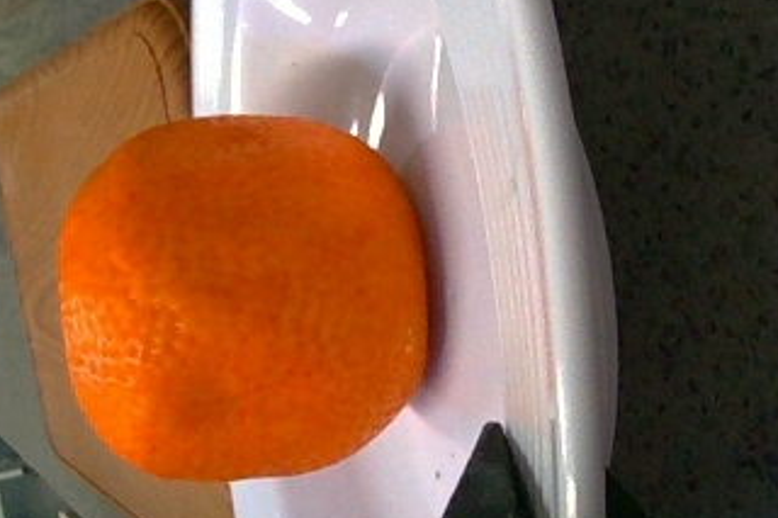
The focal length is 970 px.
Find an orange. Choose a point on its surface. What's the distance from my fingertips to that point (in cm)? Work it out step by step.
Where the fingertips would meet: pixel (505, 450), depth: about 10.0 cm
Orange: pixel (239, 297), depth: about 14.9 cm
Ahead = object depth - fingertip depth = 14.9 - 10.0 = 4.9 cm
Right of the fingertips: about -3.7 cm
Down from the fingertips: about -1.3 cm
Distance = sqrt(ahead^2 + right^2 + down^2) = sqrt(4.9^2 + (-3.7)^2 + (-1.3)^2) = 6.3 cm
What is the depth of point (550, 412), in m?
0.073
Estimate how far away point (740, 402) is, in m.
0.156
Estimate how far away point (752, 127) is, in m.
0.145
